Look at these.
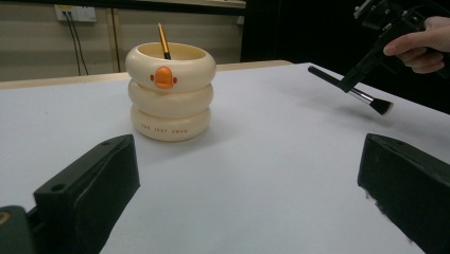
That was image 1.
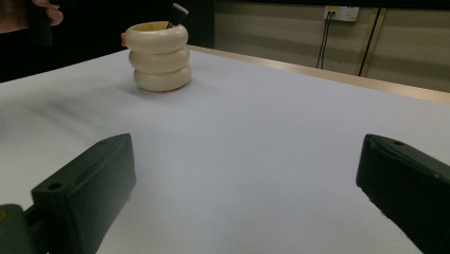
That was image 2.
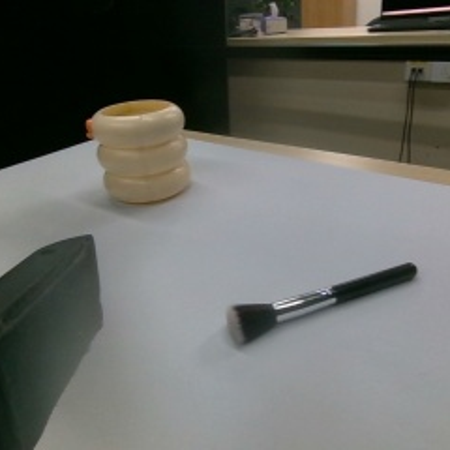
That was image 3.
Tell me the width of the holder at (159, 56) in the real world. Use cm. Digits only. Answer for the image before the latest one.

9.8

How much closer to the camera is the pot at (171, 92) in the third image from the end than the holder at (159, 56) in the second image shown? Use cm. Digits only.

11.3

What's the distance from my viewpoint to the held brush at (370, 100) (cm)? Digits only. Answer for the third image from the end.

37.9

